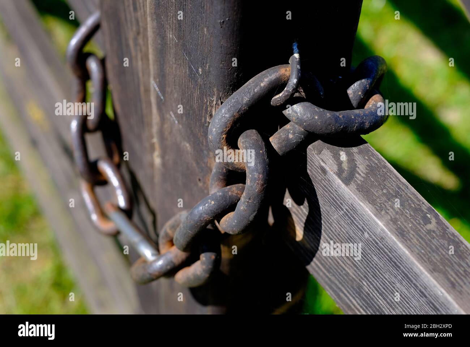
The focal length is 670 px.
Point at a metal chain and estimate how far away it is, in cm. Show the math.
Position in the image: (222, 137)
Endpoints: (88, 209), (377, 92)
Apparent size = √((377 − 88)² + (209 − 92)²) = 312 px
True size ≈ 17.0 cm
Depth = focal length × true size ÷ apparent size = 670 × 17.0 ÷ 312 = 36.5 cm
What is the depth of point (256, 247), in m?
0.442
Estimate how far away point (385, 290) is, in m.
0.359
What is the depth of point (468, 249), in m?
0.336
